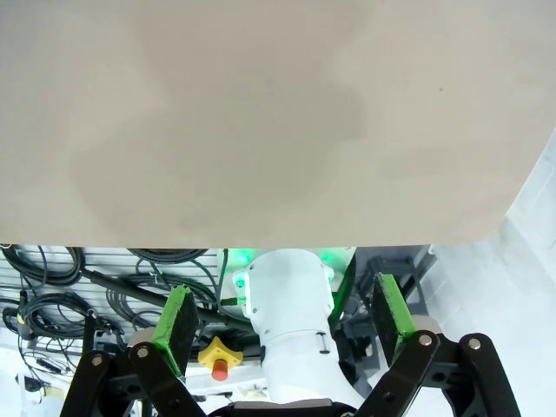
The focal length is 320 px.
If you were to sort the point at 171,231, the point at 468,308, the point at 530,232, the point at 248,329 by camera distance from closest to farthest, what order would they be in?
1. the point at 171,231
2. the point at 248,329
3. the point at 530,232
4. the point at 468,308

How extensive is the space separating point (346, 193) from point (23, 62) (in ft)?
0.954

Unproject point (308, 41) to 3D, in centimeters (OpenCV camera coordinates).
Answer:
(2.5, -11.2, 18.1)

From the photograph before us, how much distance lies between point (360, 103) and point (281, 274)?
0.361 meters

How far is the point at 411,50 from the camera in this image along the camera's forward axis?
0.181 m

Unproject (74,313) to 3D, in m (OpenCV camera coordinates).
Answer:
(-0.451, 0.224, 0.610)

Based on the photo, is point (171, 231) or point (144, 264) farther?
point (144, 264)

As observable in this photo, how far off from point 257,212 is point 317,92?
11.3 centimetres

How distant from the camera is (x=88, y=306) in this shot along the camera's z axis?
1.979 feet

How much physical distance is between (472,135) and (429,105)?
52 mm

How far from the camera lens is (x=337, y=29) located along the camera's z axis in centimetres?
17.5

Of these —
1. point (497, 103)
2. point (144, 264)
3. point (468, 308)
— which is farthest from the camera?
point (468, 308)

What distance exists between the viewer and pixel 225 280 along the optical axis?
1.741ft

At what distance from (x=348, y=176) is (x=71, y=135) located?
229mm

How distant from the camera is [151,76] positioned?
7.59 inches

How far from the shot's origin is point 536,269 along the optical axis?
961 mm

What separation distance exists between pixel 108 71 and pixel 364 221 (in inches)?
9.54

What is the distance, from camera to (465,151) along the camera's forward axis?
0.750 ft

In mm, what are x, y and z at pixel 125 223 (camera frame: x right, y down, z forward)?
(-136, 7, 278)

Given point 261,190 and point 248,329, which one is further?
point 248,329

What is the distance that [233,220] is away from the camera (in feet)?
0.902

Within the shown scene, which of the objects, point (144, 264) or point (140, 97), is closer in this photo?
point (140, 97)

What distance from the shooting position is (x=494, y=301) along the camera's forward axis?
3.772 ft
